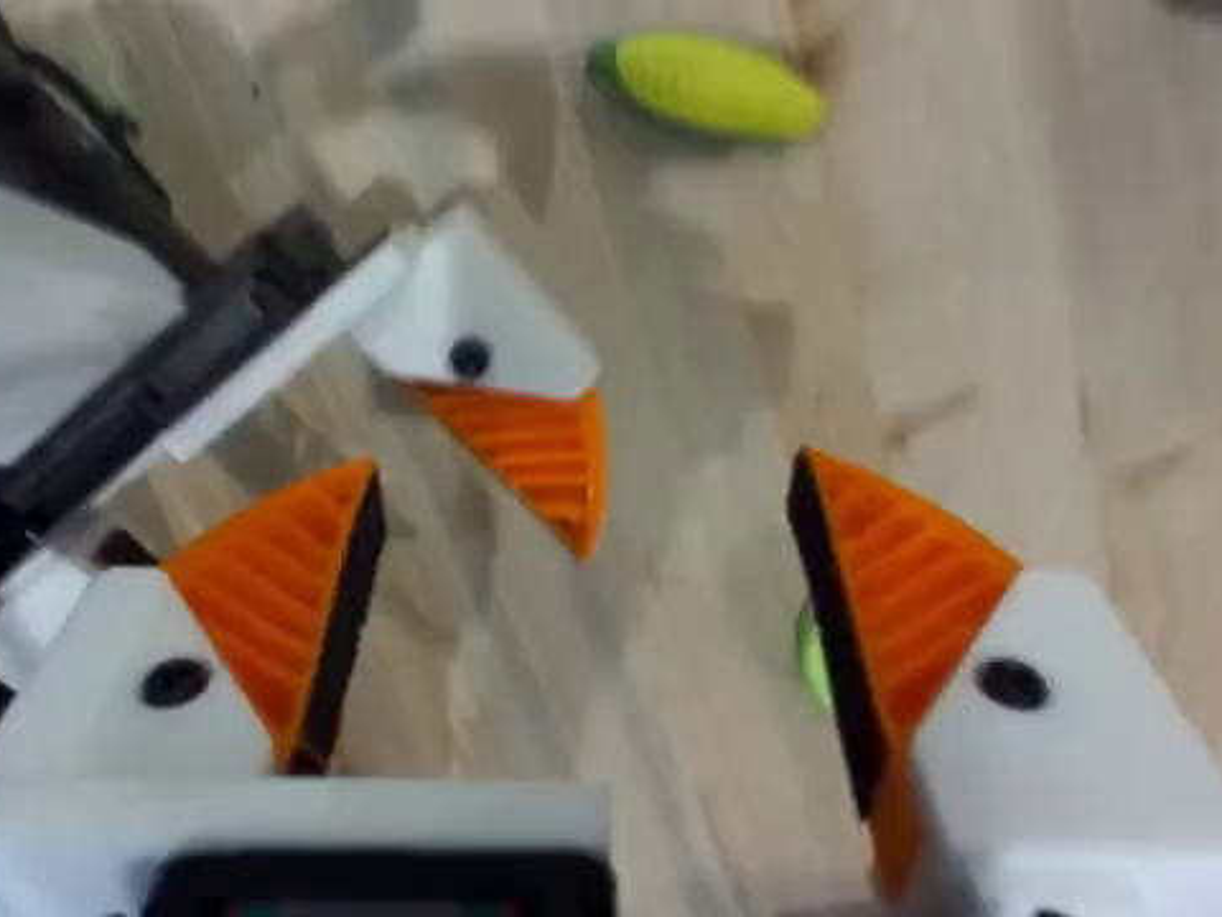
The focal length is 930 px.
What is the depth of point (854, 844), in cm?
51.2
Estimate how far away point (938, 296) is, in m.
0.405
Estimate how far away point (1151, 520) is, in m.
0.447
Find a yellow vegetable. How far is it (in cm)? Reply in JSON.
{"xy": [711, 85], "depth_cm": 34.6}
